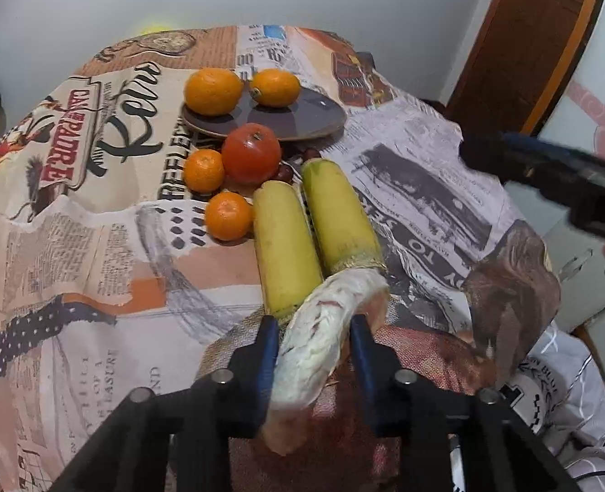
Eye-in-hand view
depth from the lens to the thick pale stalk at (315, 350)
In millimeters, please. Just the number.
100
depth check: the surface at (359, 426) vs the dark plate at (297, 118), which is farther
dark plate at (297, 118)
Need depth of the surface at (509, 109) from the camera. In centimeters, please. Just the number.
139.2
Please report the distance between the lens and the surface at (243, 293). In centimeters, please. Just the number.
16.6
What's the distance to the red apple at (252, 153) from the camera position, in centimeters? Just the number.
20.0
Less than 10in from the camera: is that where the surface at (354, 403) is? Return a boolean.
True
